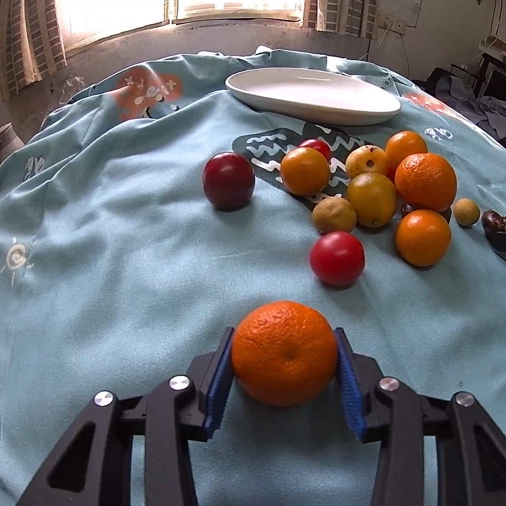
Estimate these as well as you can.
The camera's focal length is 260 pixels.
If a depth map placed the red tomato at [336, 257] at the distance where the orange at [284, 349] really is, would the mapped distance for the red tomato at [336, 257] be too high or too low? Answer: Too low
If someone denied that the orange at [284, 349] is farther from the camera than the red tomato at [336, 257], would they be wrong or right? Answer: Right
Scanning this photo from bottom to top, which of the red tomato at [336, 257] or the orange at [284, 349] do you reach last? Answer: The red tomato
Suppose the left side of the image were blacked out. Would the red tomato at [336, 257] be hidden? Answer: No
